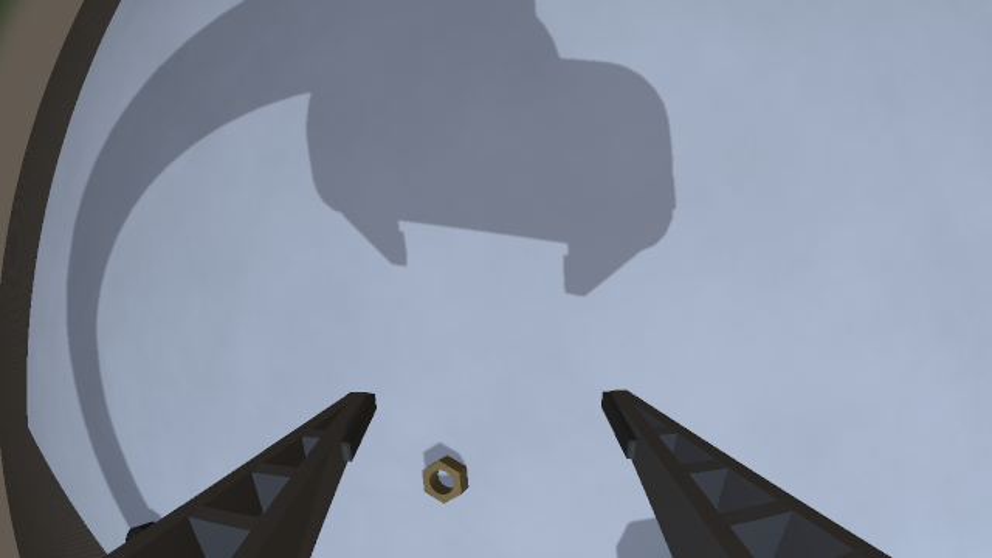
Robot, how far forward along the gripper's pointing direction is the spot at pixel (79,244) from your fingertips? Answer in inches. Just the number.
7.7
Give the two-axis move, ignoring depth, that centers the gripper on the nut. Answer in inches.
left by 0.8, down by 2.5
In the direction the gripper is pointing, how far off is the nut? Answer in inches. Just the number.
1.9
